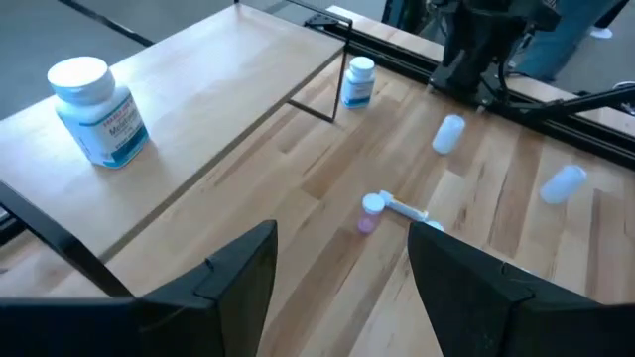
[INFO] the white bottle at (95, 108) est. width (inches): 2.1
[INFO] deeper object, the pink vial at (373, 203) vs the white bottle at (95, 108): pink vial
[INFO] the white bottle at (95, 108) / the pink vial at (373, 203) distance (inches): 11.5
